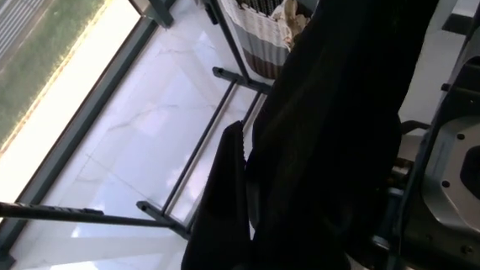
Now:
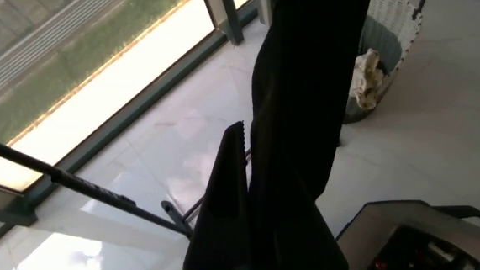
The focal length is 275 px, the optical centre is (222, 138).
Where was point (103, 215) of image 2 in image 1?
[84, 234]
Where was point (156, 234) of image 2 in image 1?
[142, 235]
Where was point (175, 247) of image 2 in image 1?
[166, 244]
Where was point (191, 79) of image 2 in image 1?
[133, 74]
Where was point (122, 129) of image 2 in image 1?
[77, 144]
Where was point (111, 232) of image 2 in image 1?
[96, 248]
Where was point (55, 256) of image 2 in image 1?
out of view
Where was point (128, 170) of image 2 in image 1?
[95, 183]
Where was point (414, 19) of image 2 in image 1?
out of view
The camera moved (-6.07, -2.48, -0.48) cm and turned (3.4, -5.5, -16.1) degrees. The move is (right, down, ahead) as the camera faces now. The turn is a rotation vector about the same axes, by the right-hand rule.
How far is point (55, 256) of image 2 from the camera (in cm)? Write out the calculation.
In image 1: out of view, so can't triangulate
Depth: about 128.6 cm
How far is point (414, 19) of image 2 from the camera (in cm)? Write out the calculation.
In image 1: out of view, so can't triangulate
Depth: about 85.4 cm
